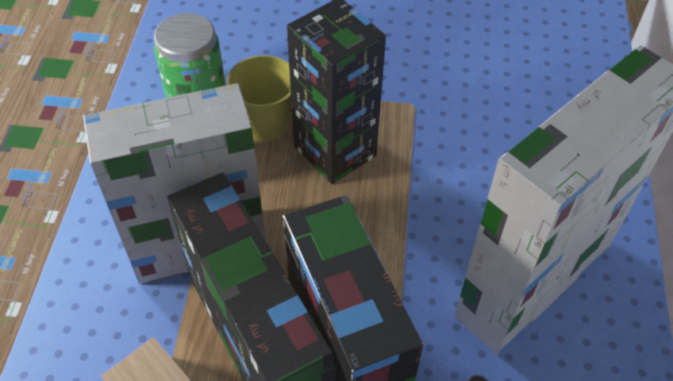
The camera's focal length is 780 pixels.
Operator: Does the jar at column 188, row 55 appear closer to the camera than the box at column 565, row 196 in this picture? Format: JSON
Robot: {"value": false}
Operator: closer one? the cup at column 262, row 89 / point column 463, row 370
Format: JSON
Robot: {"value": "point column 463, row 370"}
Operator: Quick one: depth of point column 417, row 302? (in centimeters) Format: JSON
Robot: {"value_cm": 86.4}
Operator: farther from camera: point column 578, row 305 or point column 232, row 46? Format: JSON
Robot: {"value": "point column 232, row 46"}
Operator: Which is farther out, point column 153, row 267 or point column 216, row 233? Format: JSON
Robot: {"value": "point column 153, row 267"}
